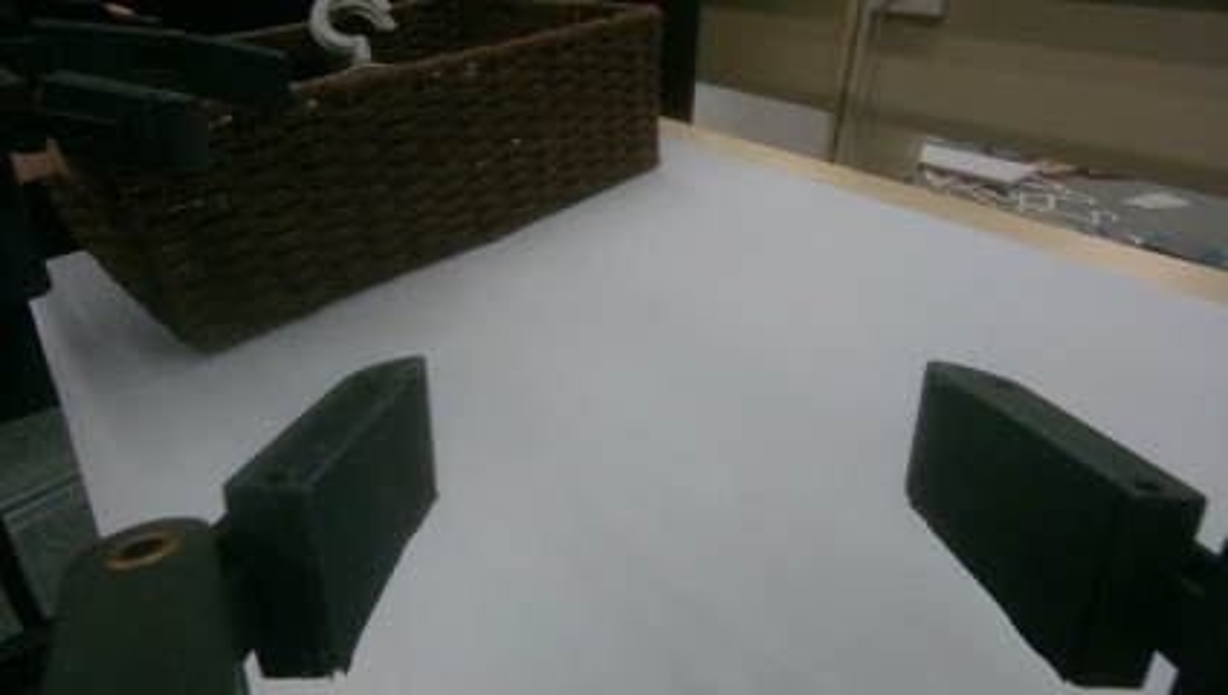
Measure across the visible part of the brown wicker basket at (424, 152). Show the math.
True size: about 11.8 cm
Edges: (342, 76), (428, 262)
Size in the image = sqrt((428 - 342)^2 + (262 - 76)^2) = 205 px
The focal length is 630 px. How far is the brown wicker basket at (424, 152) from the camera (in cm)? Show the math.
Depth = focal length * true size / size in the image = 630 * 11.8 / 205 = 36.3 cm
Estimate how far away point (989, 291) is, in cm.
36.7
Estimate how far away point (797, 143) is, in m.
2.044
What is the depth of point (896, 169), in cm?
203.6
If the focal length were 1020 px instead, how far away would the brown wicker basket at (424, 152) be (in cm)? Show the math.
Depth = focal length * true size / size in the image = 1020 * 11.8 / 205 = 58.7 cm
